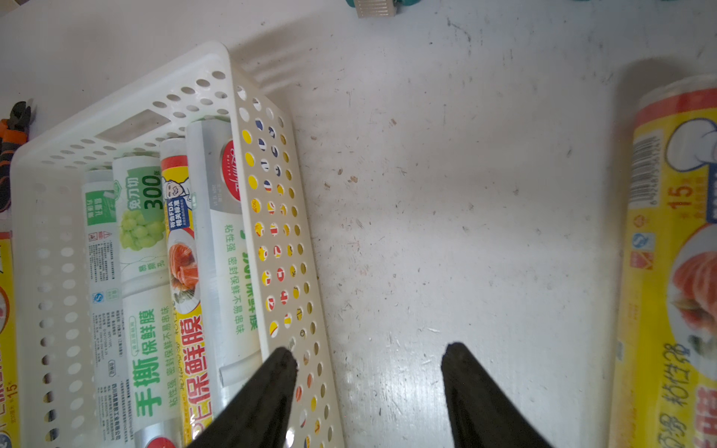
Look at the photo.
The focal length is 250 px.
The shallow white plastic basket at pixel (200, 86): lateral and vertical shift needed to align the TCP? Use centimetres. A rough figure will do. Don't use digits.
twelve centimetres to the left; nine centimetres up
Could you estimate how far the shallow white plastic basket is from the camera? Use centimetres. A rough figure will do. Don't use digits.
eighteen centimetres
